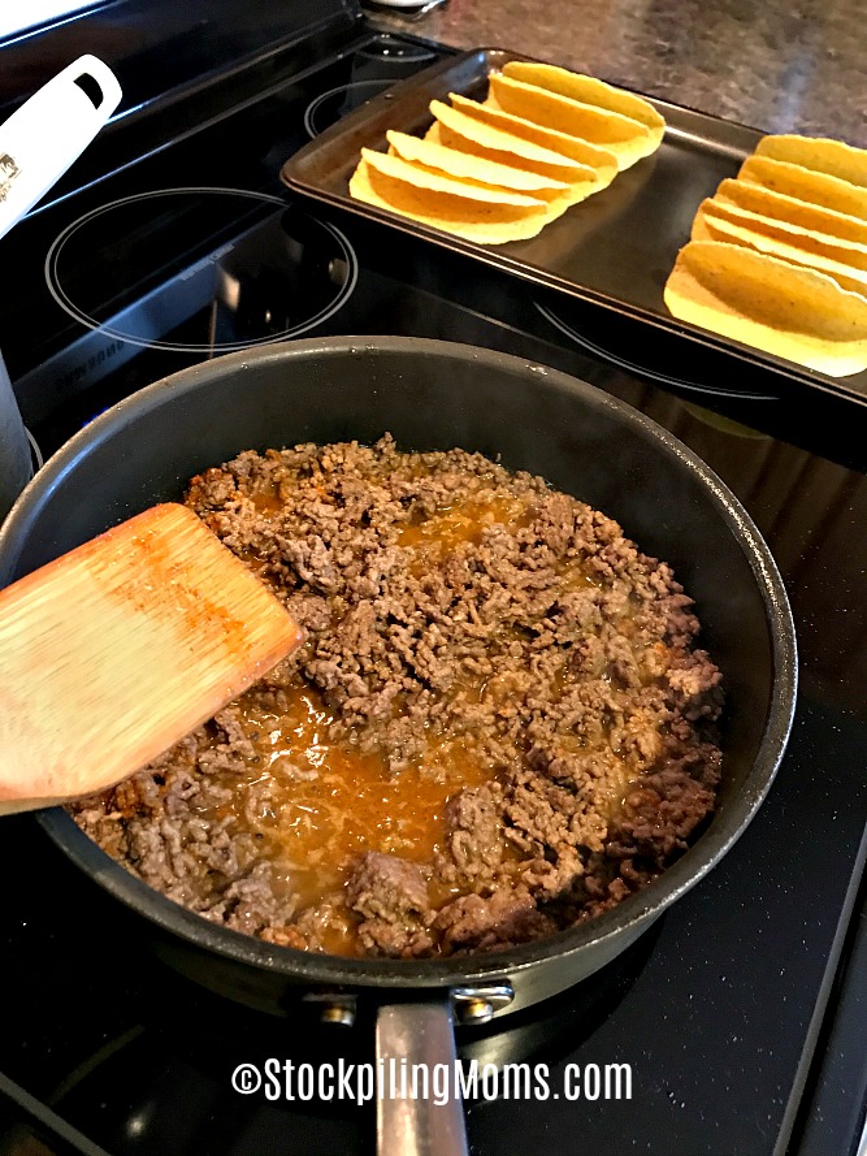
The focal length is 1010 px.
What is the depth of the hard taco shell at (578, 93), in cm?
75.2
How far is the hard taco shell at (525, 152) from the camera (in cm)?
69.7
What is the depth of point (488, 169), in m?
0.665
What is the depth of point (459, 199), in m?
0.646
